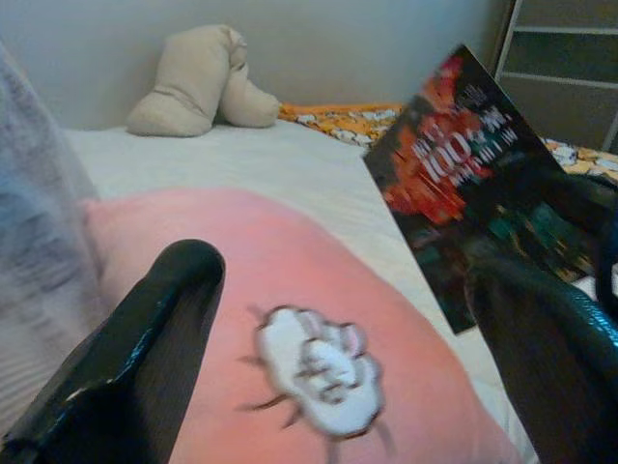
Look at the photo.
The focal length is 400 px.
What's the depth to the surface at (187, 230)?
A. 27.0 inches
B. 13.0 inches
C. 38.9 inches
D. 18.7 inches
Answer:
B
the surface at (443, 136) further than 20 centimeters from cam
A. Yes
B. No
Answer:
A
